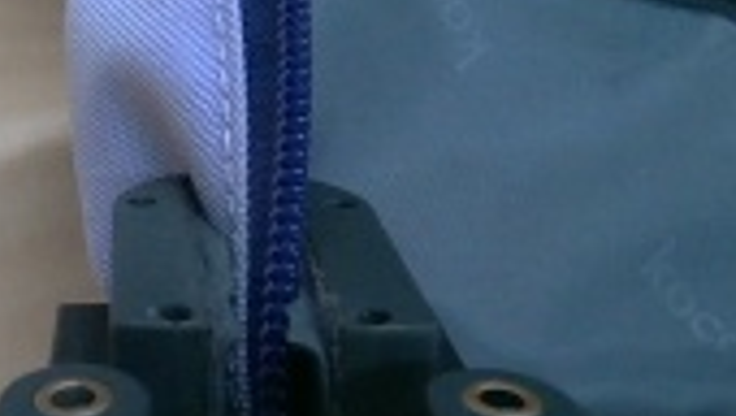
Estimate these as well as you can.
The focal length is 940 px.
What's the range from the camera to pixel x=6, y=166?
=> 17.1 centimetres.
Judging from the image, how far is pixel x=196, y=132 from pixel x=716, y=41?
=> 13.6 centimetres.
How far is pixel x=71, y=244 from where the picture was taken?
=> 17.1 centimetres.
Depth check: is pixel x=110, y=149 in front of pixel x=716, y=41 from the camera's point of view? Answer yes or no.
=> Yes.
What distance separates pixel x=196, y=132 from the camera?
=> 9.1 centimetres.
